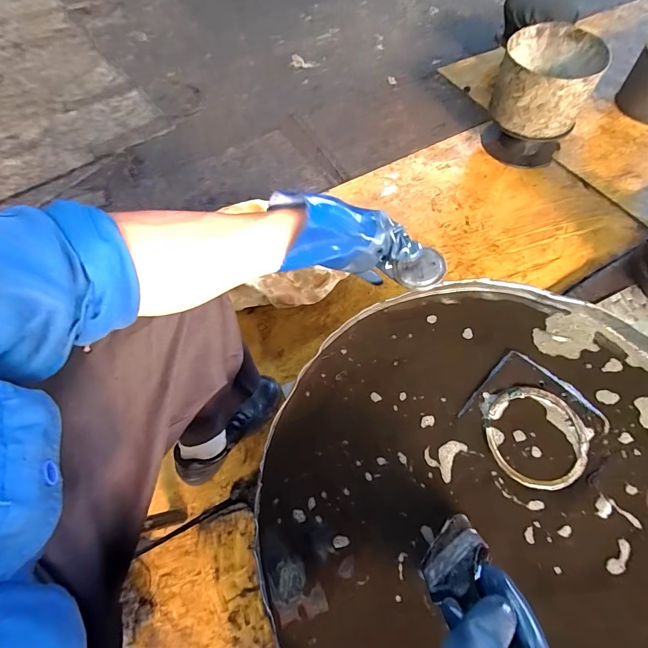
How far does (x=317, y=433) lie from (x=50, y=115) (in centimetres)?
164.5

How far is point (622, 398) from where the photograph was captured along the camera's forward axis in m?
0.483

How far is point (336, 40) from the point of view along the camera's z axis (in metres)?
1.685

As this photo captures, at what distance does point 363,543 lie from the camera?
41.0 cm

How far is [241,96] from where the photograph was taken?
1.458 meters

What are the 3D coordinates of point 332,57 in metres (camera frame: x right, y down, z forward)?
(0.038, -1.119, 1.614)

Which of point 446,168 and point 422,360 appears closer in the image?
point 422,360

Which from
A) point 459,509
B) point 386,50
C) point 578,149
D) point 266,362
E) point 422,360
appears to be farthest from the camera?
point 386,50

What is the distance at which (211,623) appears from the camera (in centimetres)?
70.3

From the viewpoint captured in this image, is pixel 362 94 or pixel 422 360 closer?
pixel 422 360

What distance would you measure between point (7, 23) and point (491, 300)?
2.317 m

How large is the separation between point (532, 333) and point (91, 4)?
2.308 metres

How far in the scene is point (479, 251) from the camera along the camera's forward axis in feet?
3.633

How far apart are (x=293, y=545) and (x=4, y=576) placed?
0.837ft

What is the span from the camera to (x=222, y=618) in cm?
70.4

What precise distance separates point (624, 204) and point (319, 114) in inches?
42.39

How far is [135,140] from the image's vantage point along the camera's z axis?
135.1cm

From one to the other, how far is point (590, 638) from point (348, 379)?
0.353m

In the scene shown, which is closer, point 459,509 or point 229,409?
point 459,509

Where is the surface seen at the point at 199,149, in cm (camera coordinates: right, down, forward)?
(-41.6, -58.3, 129.6)

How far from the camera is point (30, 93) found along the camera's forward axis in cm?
146.7

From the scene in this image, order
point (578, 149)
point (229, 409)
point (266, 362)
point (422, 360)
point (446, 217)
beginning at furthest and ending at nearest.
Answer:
point (578, 149) → point (446, 217) → point (266, 362) → point (229, 409) → point (422, 360)

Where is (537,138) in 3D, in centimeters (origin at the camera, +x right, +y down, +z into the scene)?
(68.4, -59.3, 121.3)
